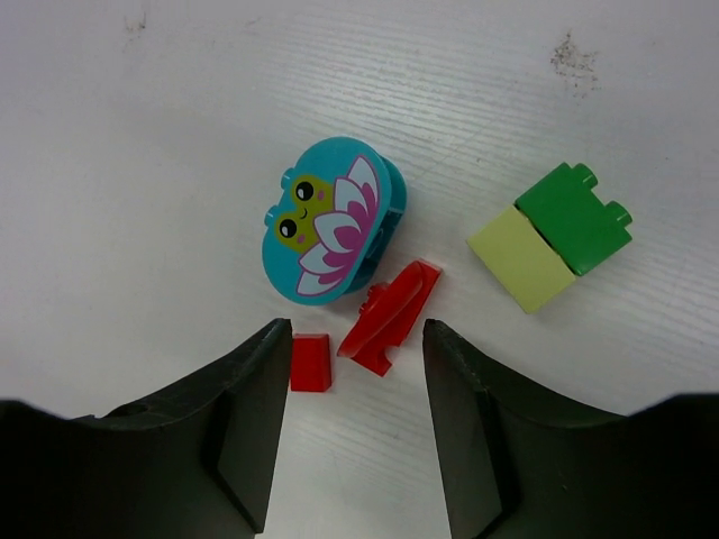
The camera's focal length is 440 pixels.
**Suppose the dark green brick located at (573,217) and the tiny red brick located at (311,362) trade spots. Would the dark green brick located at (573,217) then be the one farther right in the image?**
no

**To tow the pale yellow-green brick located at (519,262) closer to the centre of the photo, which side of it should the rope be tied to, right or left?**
left

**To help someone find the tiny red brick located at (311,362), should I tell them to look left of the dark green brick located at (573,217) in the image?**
yes

